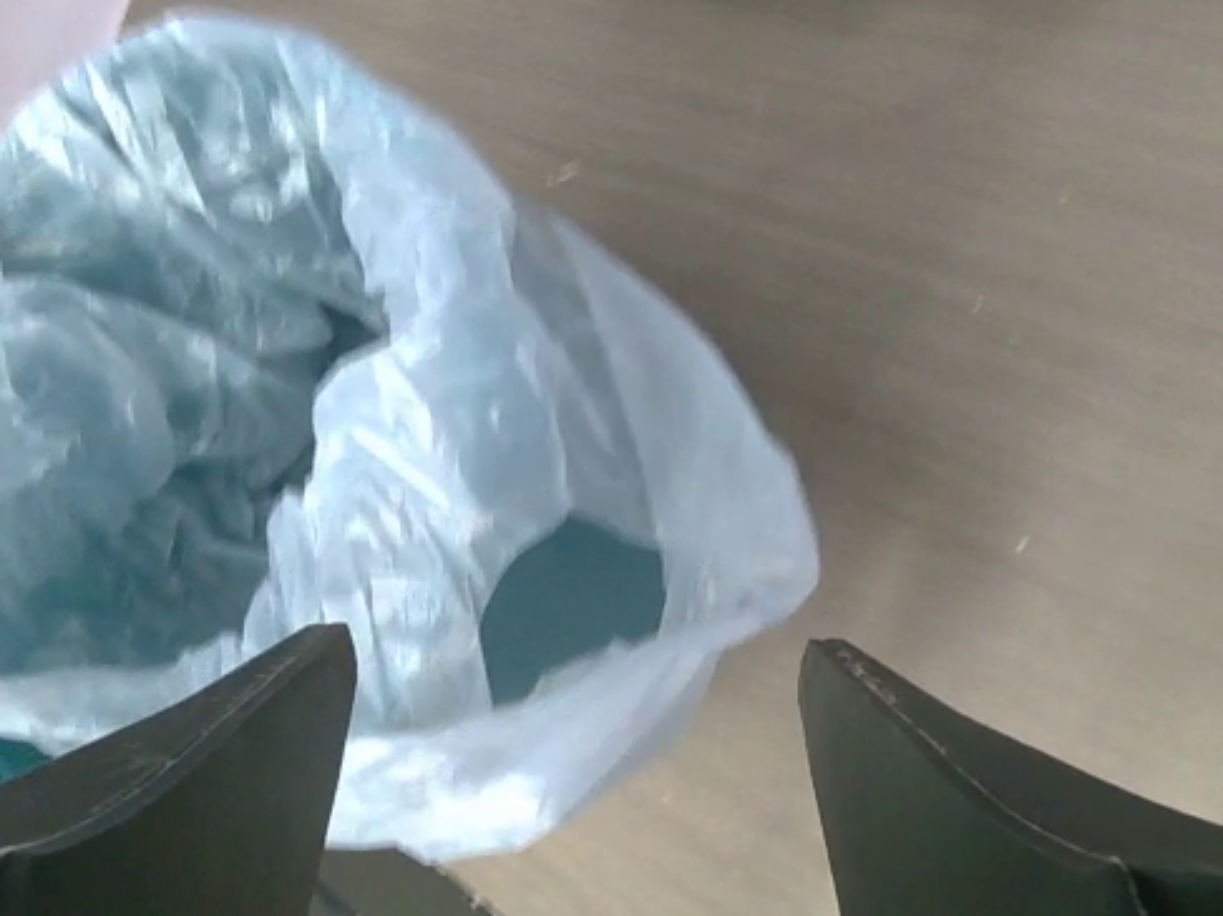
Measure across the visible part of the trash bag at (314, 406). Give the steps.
Real span ≈ 19.0 cm
Opposite edges: (44, 752), (494, 177)
Span in pixels = √((494 - 44)² + (752 - 177)²) = 730 px
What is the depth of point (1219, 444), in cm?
39.1
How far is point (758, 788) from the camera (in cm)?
46.7
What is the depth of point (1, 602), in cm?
32.5
